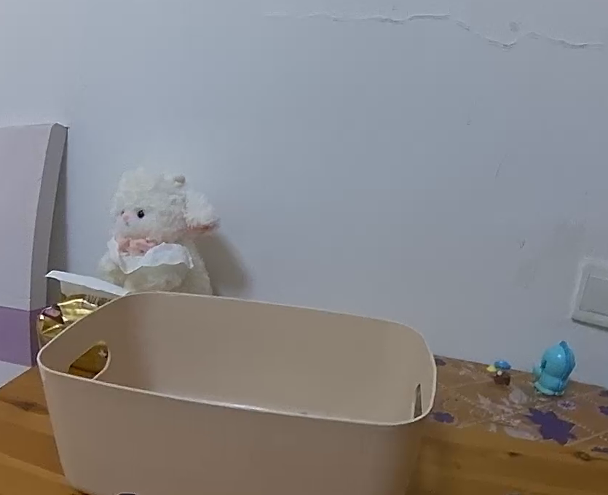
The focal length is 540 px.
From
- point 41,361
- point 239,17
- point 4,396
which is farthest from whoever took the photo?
point 239,17

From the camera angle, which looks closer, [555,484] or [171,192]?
[555,484]

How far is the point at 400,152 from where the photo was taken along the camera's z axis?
0.712 m

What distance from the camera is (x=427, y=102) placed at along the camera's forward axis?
0.692 meters

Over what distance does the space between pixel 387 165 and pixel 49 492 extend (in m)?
0.556

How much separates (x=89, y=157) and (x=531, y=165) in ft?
2.145

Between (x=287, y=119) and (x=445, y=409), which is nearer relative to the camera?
(x=445, y=409)

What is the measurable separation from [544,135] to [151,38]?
56.9cm

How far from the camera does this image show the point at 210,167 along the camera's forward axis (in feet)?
2.563

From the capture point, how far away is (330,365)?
0.518 meters

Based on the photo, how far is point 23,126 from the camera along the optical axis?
0.807m

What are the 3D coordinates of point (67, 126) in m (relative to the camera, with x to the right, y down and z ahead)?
(-0.383, -0.215, 0.828)

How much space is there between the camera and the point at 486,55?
0.660m

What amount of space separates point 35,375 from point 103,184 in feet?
1.134

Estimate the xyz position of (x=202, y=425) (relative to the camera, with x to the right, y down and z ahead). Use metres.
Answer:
(-0.065, 0.110, 0.328)

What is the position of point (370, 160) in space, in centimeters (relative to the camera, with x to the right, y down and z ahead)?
(8.8, -11.8, 72.5)

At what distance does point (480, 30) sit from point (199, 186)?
0.446 m

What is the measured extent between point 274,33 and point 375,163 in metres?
0.232

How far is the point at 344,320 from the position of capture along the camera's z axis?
0.512 m

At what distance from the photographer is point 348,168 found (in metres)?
0.733

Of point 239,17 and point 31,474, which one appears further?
point 239,17

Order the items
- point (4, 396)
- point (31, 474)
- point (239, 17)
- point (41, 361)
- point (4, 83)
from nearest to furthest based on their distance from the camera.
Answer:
point (41, 361)
point (31, 474)
point (4, 396)
point (239, 17)
point (4, 83)

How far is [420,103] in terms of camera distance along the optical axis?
0.694m
